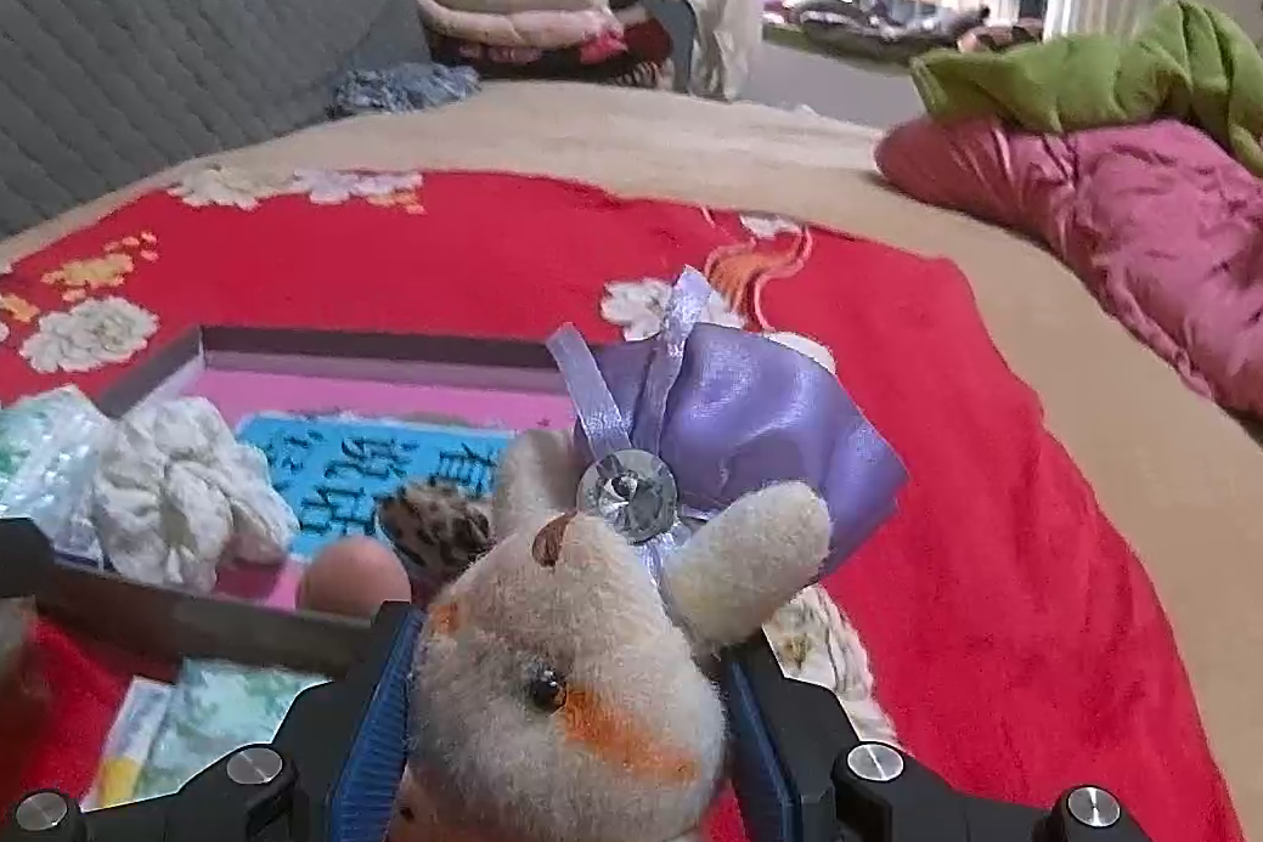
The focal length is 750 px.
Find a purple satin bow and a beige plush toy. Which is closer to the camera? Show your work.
Purple satin bow: at (737, 412), depth ≈ 11.1 cm
Beige plush toy: at (568, 725), depth ≈ 8.8 cm
Comparison: 8.8 < 11.1
Closer: beige plush toy
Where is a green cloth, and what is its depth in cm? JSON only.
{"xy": [1101, 89], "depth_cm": 76.1}
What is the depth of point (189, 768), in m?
0.161
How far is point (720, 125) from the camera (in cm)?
134.9
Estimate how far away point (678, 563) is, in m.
0.103
